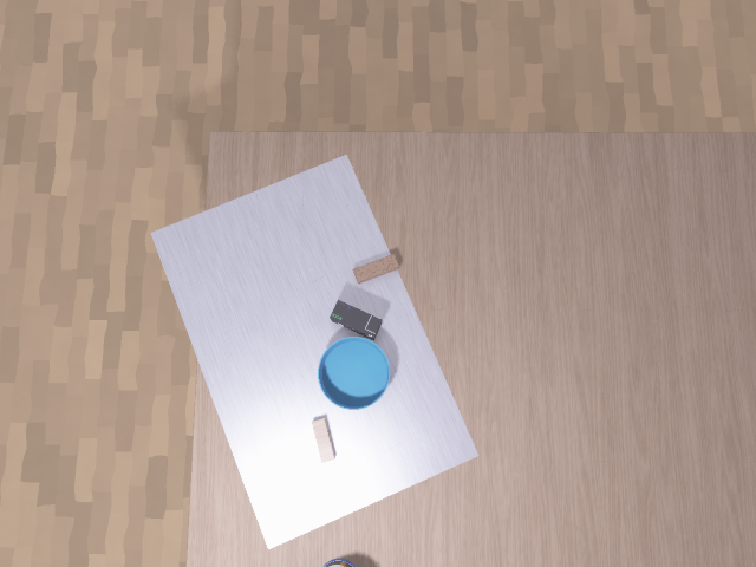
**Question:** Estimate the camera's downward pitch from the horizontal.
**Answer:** About 80 deg

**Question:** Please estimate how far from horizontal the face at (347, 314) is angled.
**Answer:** About 0 deg

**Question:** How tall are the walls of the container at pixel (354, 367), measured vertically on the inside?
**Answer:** About 4 centimeters

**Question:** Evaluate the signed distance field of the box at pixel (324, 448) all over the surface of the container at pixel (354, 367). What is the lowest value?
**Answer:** About 3 centimeters

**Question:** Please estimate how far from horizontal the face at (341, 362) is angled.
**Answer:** About 0 deg

